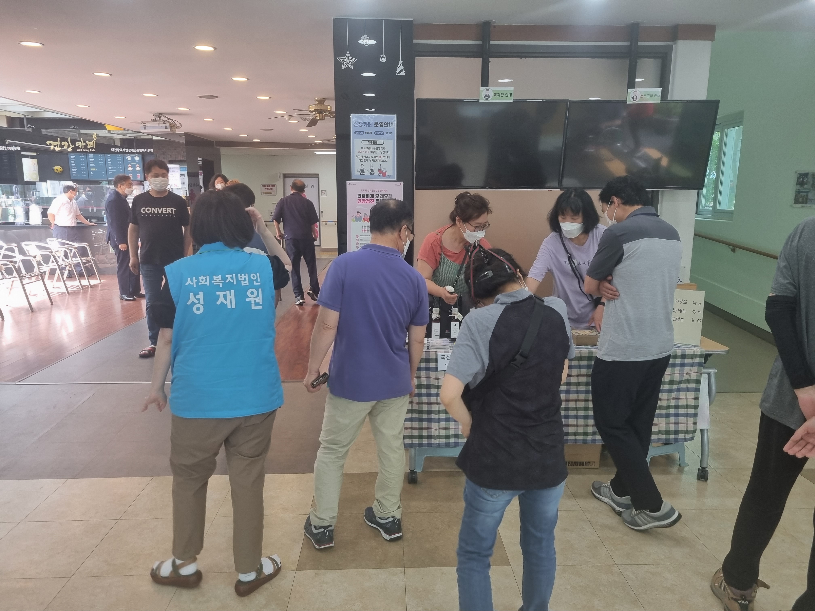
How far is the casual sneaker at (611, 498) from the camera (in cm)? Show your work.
Edges: (593, 481), (629, 509)
Real size across the view ≈ 22.7 cm
Apparent size = √((629 − 593)² + (509 − 481)²) = 46 px
Focal length ≈ 610 px
Distance from the camera = focal length × real size / apparent size = 610 × 22.7 / 46 = 301.0 cm
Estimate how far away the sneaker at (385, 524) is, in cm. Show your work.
Edges: (363, 517), (402, 532)
Real size across the view ≈ 19.3 cm
Apparent size = √((402 − 363)² + (532 − 517)²) = 42 px
Distance from the camera = focal length × real size / apparent size = 610 × 19.3 / 42 = 280.3 cm
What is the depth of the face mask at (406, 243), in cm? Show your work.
Edges: (405, 225), (404, 257)
Real size across the view ≈ 14.2 cm
Apparent size = √((405 − 404)² + (257 − 225)²) = 32 px
Distance from the camera = focal length × real size / apparent size = 610 × 14.2 / 32 = 270.7 cm
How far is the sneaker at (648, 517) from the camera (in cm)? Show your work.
Edges: (624, 523), (679, 512)
Real size across the view ≈ 26.0 cm
Apparent size = √((679 − 624)² + (523 − 512)²) = 56 px
Distance from the camera = focal length × real size / apparent size = 610 × 26.0 / 56 = 283.2 cm
